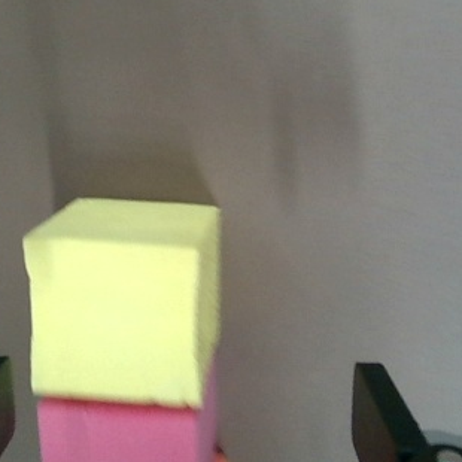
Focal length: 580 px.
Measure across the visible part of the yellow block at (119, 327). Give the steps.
Actual size ≈ 7.9 cm
Endpoints: (115, 400), (126, 200)
Size in pixels = √((126 - 115)² + (400 - 200)²) = 200 px
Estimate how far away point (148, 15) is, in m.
0.24
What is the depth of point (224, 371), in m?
0.26
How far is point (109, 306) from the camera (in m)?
0.20
